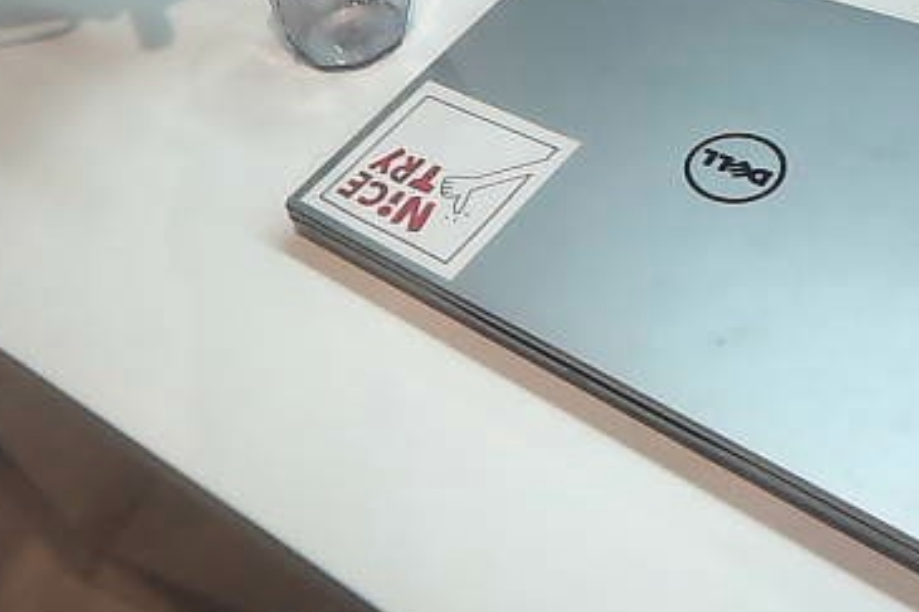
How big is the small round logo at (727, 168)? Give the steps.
True span ~ 4.0 cm
Endpoints: (683, 168), (784, 168)
Span in the image = 784 - 683 = 101 px
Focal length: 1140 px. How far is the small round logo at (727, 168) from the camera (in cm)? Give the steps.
Depth = focal length * true span / span in the image = 1140 * 4.0 / 101 = 45.1 cm
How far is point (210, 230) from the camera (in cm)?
54.0
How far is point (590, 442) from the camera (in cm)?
42.1
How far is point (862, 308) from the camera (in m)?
0.41
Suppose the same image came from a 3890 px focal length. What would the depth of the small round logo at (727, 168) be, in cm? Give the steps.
Depth = focal length * true span / span in the image = 3890 * 4.0 / 101 = 154.1 cm
